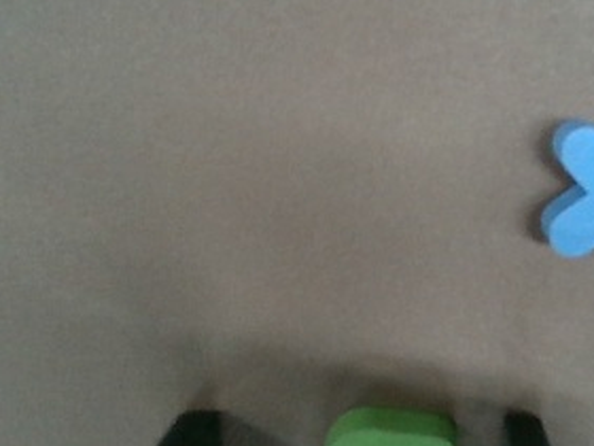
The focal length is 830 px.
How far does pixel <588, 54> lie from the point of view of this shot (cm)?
12.9
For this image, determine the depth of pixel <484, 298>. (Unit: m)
0.143
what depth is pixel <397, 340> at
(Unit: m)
0.147
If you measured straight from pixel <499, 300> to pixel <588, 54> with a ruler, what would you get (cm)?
4.5
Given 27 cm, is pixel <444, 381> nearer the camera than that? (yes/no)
yes
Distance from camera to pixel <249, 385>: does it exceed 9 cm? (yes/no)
yes
